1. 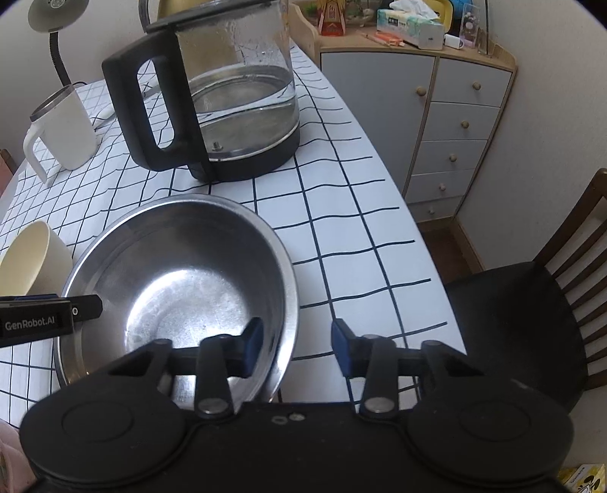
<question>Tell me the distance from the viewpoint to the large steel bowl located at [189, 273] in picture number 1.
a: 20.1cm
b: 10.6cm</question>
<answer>a: 20.1cm</answer>
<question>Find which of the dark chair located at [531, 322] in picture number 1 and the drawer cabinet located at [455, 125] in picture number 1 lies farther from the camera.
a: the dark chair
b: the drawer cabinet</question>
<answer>b: the drawer cabinet</answer>
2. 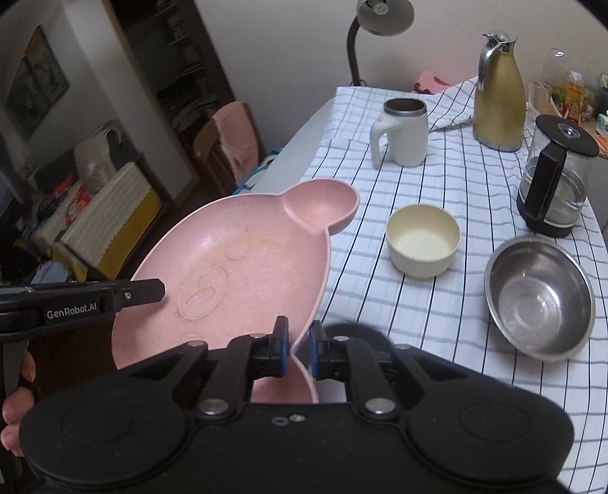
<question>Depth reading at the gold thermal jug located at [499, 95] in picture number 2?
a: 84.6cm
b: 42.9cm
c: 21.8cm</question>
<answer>b: 42.9cm</answer>
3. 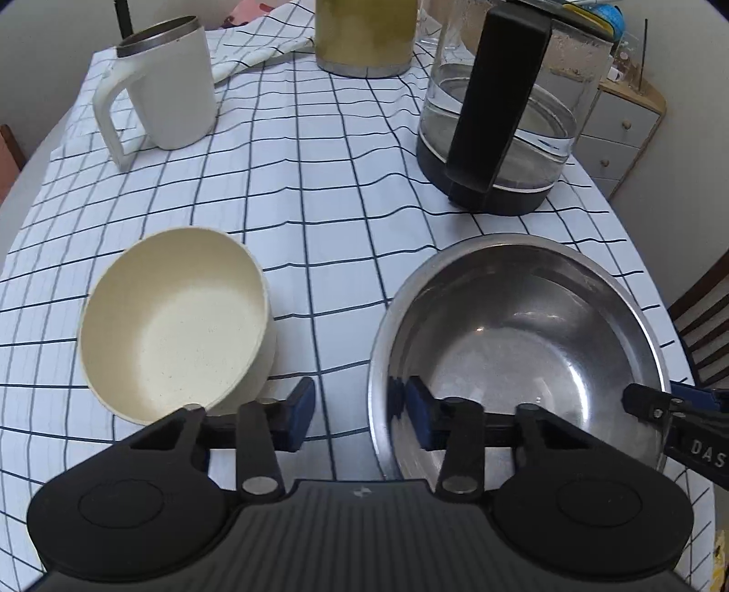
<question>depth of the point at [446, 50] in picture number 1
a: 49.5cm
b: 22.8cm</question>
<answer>a: 49.5cm</answer>
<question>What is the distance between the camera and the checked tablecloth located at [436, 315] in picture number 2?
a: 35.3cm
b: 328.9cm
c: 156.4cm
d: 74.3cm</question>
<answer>a: 35.3cm</answer>
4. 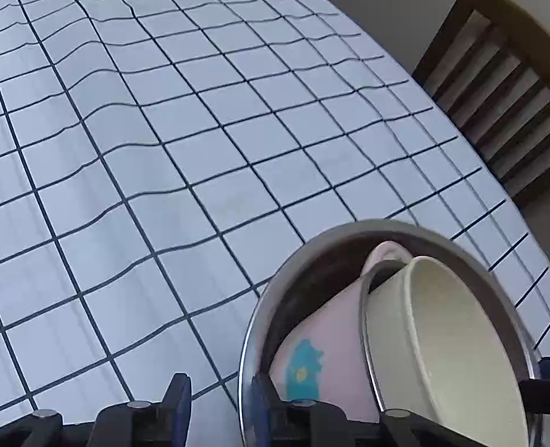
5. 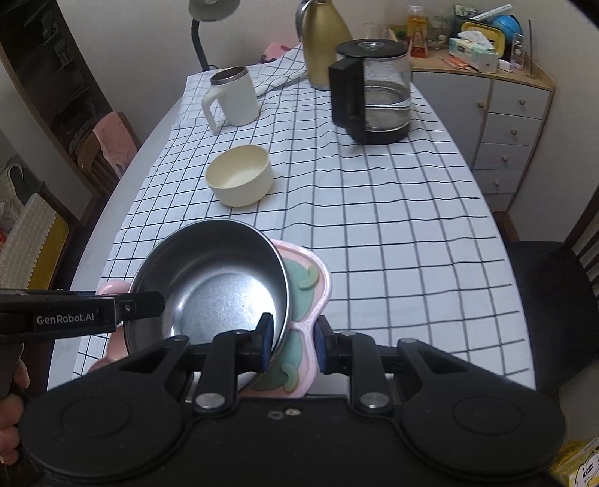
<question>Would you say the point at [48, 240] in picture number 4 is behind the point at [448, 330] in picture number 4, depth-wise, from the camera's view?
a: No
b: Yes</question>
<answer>b: Yes</answer>
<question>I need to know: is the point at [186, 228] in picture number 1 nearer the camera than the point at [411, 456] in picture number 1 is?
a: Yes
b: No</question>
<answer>b: No</answer>
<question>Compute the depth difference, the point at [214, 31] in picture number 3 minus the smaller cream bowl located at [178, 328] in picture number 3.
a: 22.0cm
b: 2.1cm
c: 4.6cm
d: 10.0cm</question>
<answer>a: 22.0cm</answer>
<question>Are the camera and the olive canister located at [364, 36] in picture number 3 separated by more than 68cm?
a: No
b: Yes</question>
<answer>a: No</answer>
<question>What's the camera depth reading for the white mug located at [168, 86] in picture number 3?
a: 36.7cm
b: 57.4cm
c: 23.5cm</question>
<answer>c: 23.5cm</answer>
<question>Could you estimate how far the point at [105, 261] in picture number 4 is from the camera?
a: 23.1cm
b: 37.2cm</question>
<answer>a: 23.1cm</answer>
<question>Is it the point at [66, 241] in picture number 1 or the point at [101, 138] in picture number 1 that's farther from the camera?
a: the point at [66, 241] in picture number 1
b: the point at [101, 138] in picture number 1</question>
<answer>b: the point at [101, 138] in picture number 1</answer>
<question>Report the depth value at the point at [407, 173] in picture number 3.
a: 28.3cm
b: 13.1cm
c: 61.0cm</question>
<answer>a: 28.3cm</answer>
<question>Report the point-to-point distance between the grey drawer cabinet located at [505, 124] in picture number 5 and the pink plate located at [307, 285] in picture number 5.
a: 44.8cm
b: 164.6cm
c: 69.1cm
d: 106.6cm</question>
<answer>d: 106.6cm</answer>
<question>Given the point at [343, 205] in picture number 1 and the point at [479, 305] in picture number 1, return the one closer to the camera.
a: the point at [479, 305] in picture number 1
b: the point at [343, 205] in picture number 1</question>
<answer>b: the point at [343, 205] in picture number 1</answer>
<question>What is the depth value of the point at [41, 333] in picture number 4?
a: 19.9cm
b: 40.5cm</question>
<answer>a: 19.9cm</answer>
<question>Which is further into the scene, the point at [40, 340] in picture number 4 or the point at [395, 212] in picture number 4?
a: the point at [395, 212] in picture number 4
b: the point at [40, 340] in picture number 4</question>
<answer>a: the point at [395, 212] in picture number 4</answer>
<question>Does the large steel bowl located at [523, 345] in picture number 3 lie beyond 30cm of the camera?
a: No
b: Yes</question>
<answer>a: No</answer>
